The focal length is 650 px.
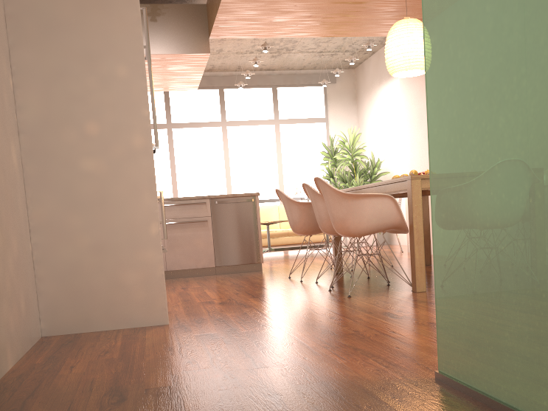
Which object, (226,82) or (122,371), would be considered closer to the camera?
(122,371)

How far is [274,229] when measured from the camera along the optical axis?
1088 cm

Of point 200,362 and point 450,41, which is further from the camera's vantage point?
point 200,362

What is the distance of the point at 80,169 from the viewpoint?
3774mm

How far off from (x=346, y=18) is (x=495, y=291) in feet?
21.2

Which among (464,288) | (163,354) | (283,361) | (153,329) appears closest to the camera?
(464,288)

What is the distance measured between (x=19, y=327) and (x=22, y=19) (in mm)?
1708

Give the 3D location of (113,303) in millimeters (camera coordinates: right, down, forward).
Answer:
(-938, 571, 3776)

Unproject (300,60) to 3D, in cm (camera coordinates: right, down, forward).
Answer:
(49, -258, 1222)

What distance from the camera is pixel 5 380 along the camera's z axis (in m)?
2.61

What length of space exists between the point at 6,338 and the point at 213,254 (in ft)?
15.0

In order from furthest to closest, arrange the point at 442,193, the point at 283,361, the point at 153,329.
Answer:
the point at 153,329, the point at 283,361, the point at 442,193

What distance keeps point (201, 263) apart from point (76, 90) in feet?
12.5

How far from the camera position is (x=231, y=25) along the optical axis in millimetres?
7728

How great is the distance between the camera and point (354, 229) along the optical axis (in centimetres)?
461

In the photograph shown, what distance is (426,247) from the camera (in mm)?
6637

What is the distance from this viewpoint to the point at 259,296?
496cm

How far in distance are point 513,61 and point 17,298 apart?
2.51 m

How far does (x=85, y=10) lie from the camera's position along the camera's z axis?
3.82 metres

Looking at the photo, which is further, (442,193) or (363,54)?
(363,54)

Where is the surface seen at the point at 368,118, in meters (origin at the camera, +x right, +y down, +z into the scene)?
(1.78, -1.61, 12.52)

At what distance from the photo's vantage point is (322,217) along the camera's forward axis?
5359 mm

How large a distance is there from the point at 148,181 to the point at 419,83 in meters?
5.48
